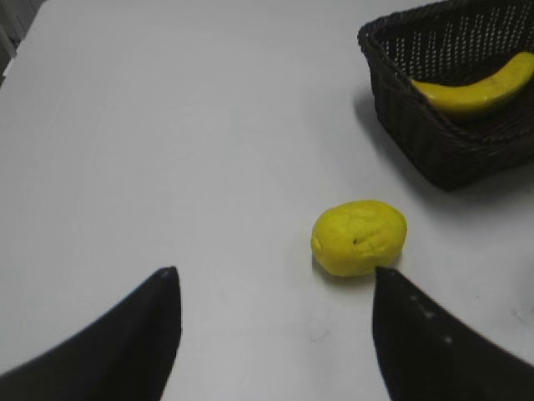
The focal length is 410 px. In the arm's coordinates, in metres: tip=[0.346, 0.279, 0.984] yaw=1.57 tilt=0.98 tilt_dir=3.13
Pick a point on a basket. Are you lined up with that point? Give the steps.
Basket: pixel (434, 142)
Going straight down, the gripper lands: below the picture
Offset right in the picture ≈ 0.145 m
Offset up in the picture ≈ 0.202 m
Picture right, in the arm's axes = (cos(yaw), sin(yaw)) = (cos(1.57), sin(1.57)) = (0.001, 1.000)
Picture up, in the arm's axes = (-sin(yaw), cos(yaw)) = (-1.000, 0.001)
Move = offset right × picture right + offset up × picture up = 0.145 × (0.001, 1.000) + 0.202 × (-1.000, 0.001) = (-0.202, 0.145) m
New position = tip + move = (0.346, 0.279) + (-0.202, 0.145) = (0.144, 0.424) m
Distance to move = √((-0.202)² + 0.145²) = 0.249 m
Lined up (within 0.02 m)? 0.249 ≥ 0.02, so no
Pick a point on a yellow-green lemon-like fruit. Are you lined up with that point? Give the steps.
Yellow-green lemon-like fruit: pixel (360, 237)
Going straight down, the gripper lands: below the picture
Offset right in the picture ≈ 0.073 m
Offset up in the picture ≈ 0.115 m
Picture right, in the arm's axes = (cos(yaw), sin(yaw)) = (cos(1.57), sin(1.57)) = (0.001, 1.000)
Picture up, in the arm's axes = (-sin(yaw), cos(yaw)) = (-1.000, 0.001)
Move = offset right × picture right + offset up × picture up = 0.073 × (0.001, 1.000) + 0.115 × (-1.000, 0.001) = (-0.115, 0.073) m
New position = tip + move = (0.346, 0.279) + (-0.115, 0.073) = (0.231, 0.352) m
Distance to move = √((-0.115)² + 0.073²) = 0.136 m
Lined up (within 0.02 m)? 0.136 ≥ 0.02, so no
